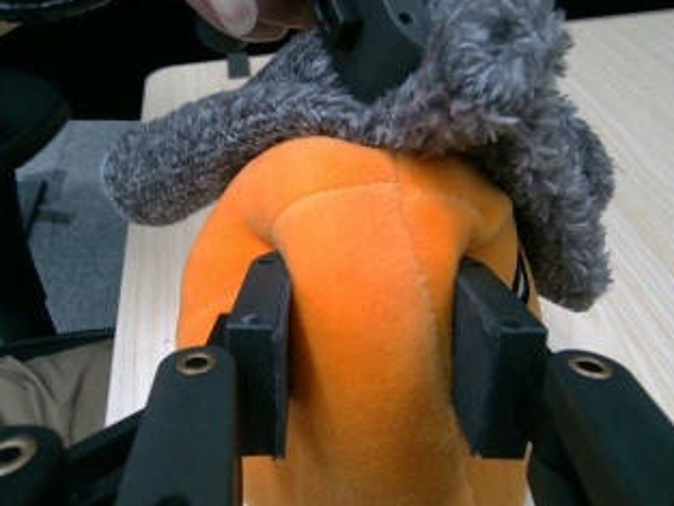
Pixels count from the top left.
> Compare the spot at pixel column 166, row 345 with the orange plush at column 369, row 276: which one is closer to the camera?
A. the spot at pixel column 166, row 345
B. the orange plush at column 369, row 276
B.
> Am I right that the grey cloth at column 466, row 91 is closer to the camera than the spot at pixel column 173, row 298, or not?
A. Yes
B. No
A.
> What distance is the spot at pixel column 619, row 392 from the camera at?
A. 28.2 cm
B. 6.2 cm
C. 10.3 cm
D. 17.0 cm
B.
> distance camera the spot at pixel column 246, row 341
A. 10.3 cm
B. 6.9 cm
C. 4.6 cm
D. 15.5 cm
B.
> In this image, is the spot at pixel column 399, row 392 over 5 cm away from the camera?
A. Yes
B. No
A.
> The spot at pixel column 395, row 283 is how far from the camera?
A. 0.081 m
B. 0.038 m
A.
